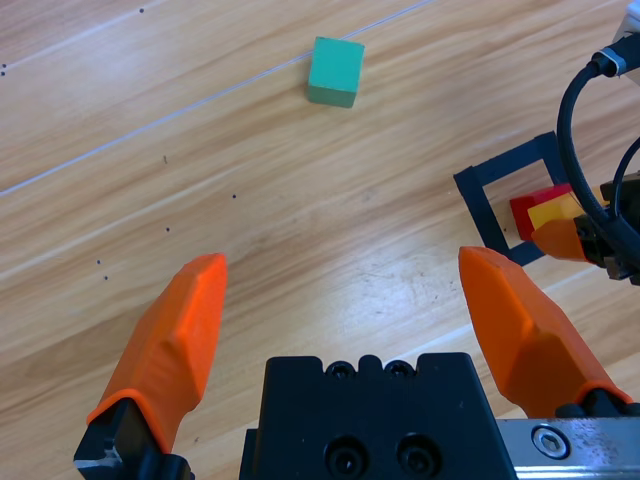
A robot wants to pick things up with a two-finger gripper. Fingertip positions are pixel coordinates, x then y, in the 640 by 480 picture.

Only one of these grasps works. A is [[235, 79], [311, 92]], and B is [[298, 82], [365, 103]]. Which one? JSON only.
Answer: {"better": "B", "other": "finger_hits_object"}

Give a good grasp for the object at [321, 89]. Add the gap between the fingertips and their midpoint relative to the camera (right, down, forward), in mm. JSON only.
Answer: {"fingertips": [[299, 73], [369, 85]], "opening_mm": 62, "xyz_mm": [14, -143, 343]}

